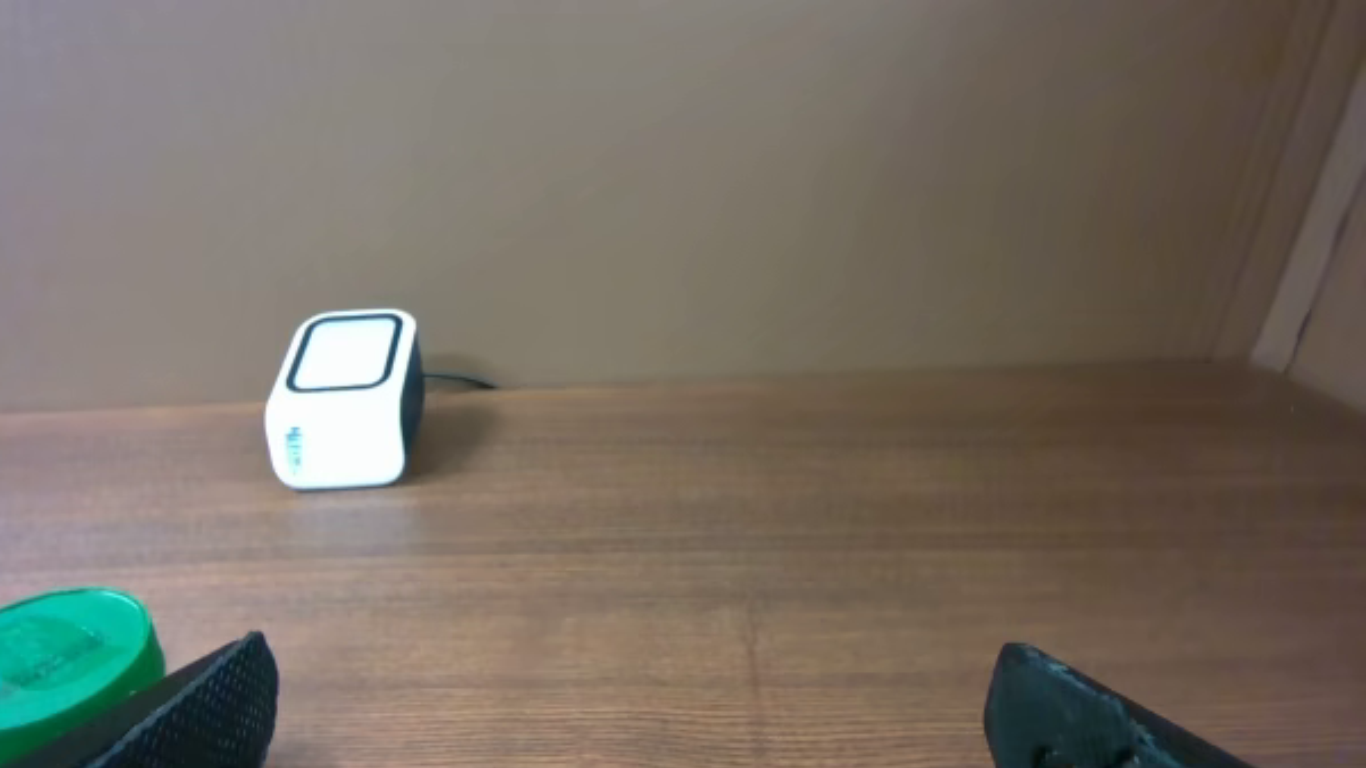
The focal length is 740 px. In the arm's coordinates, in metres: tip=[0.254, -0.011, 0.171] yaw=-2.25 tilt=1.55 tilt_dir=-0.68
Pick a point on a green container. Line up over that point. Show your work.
Green container: pixel (51, 660)
Going straight down, the gripper lands: below the picture
Offset right in the picture ≈ -0.201 m
Offset up in the picture ≈ 0.113 m
Picture right, in the arm's axes = (cos(yaw), sin(yaw)) = (cos(-2.25), sin(-2.25)) = (-0.628, -0.778)
Picture up, in the arm's axes = (-sin(yaw), cos(yaw)) = (0.778, -0.628)
Move = offset right × picture right + offset up × picture up = -0.201 × (-0.628, -0.778) + 0.113 × (0.778, -0.628) = (0.214, 0.085) m
Goal = tip + move = (0.254, -0.011) + (0.214, 0.085) = (0.468, 0.074) m
Length of the move = √(0.214² + 0.085²) = 0.230 m
Lined up before the move (within 0.02 m)? 0.230 ≥ 0.02, so no
